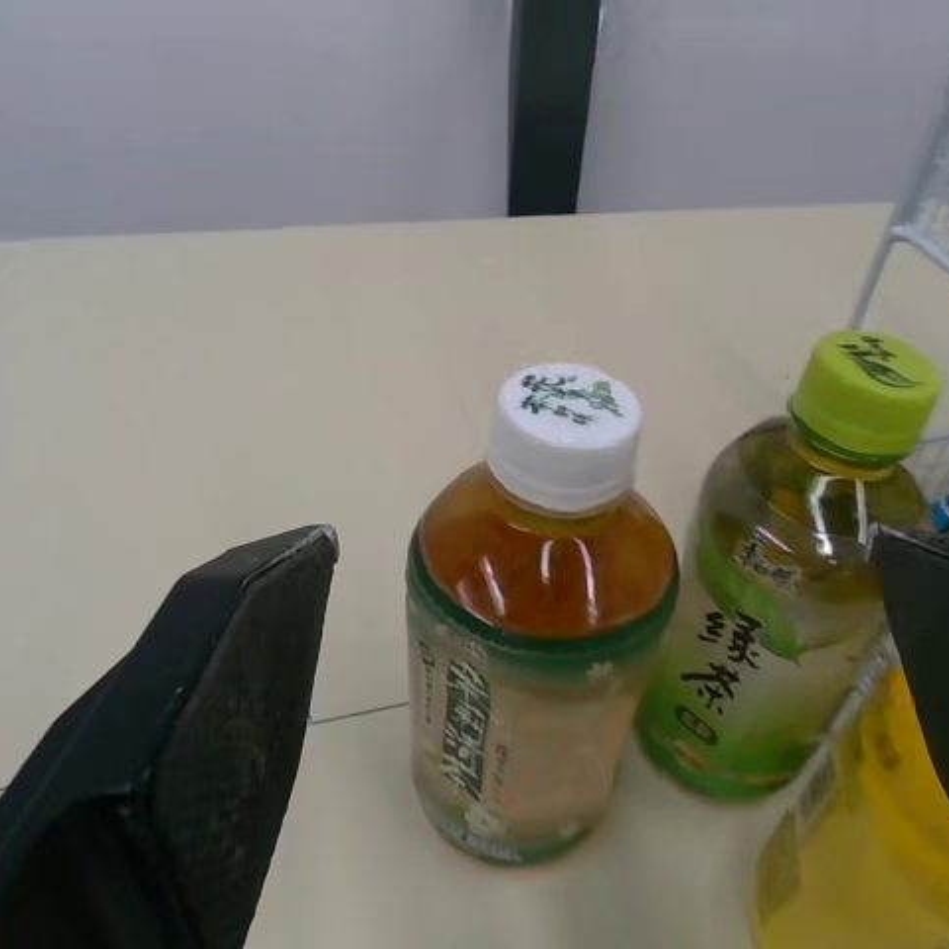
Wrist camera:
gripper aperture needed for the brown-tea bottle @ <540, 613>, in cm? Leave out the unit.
5.9
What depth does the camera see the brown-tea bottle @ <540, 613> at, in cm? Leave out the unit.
16.4
